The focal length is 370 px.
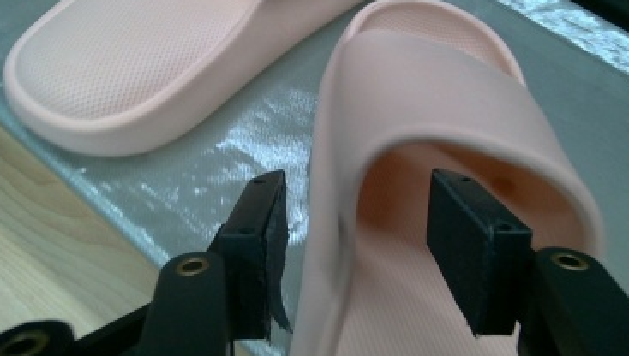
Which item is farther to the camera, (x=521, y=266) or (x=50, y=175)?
(x=50, y=175)

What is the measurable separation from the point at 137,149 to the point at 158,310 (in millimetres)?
127

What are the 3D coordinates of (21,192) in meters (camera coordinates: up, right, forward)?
(-0.014, -0.279, 0.364)

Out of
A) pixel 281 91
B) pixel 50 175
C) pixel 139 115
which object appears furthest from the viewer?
pixel 50 175

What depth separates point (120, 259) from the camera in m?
0.34

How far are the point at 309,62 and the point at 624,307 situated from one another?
18.1cm

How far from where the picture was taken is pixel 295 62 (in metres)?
0.21

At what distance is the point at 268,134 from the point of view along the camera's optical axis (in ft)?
0.61

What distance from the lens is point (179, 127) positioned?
17.5cm

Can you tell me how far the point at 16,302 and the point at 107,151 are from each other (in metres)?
0.26

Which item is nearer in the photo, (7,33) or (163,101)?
(163,101)

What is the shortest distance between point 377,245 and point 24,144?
0.552ft

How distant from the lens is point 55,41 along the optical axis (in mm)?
172

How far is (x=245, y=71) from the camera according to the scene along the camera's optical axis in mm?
189

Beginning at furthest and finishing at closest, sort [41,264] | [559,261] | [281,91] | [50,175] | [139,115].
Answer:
[50,175], [41,264], [281,91], [139,115], [559,261]

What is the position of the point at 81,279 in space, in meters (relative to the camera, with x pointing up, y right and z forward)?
(-0.090, -0.205, 0.335)

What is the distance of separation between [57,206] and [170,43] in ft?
0.88

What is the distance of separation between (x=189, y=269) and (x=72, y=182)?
0.13 m

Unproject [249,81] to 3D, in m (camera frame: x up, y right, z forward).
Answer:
(0.051, -0.034, 0.196)

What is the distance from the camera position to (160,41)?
176mm

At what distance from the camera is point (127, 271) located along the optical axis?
339 mm

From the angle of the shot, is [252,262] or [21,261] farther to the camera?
[21,261]

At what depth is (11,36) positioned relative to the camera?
20.1cm
